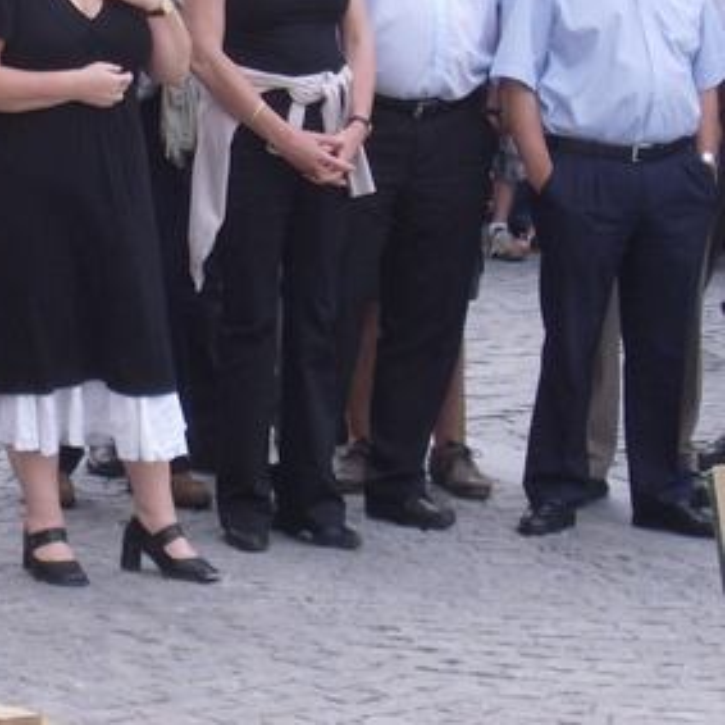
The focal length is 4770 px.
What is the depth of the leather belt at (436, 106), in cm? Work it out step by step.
Endpoints: (374, 108), (484, 101)
Physical size ~ 25.5 cm
Size in pixels = sqrt((484 - 374)**2 + (108 - 101)**2) = 110 px
Depth = focal length * physical size / size in pixels = 4770 * 25.5 / 110 = 1105.8 cm
